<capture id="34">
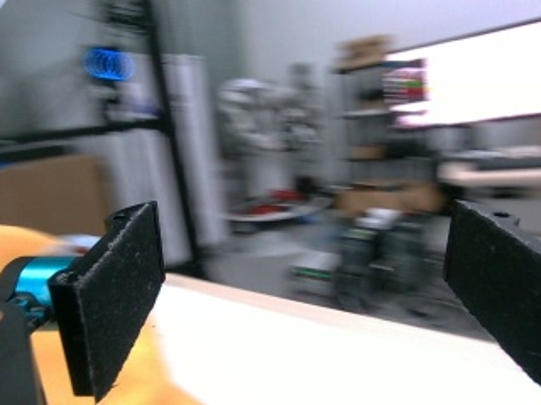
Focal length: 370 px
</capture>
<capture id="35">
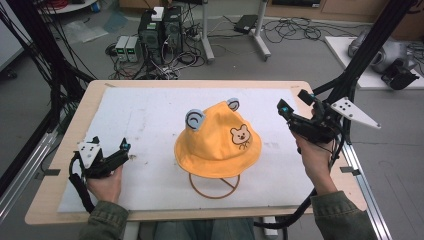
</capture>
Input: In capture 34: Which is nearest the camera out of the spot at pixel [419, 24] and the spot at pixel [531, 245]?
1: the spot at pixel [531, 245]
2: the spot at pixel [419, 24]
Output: 1
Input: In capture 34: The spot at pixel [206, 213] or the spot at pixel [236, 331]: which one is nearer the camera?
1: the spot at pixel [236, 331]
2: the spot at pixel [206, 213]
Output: 1
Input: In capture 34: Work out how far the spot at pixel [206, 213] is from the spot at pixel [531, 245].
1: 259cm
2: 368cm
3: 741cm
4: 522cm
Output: 1
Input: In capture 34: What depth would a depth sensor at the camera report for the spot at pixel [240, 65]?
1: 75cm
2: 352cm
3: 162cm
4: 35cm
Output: 2
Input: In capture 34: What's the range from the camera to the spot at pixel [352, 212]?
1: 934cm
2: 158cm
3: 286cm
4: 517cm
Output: 3
